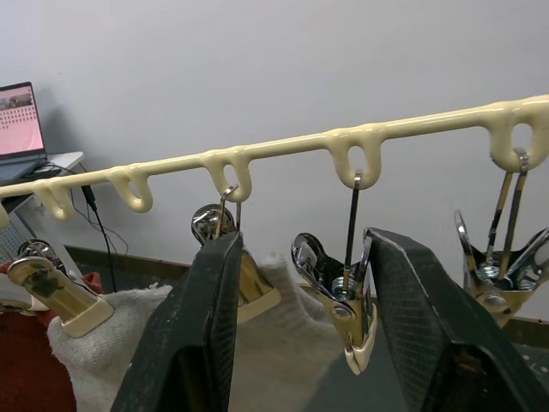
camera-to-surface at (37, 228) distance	41 in
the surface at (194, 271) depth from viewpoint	3 in
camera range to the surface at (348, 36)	26 in
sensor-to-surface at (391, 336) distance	3 in
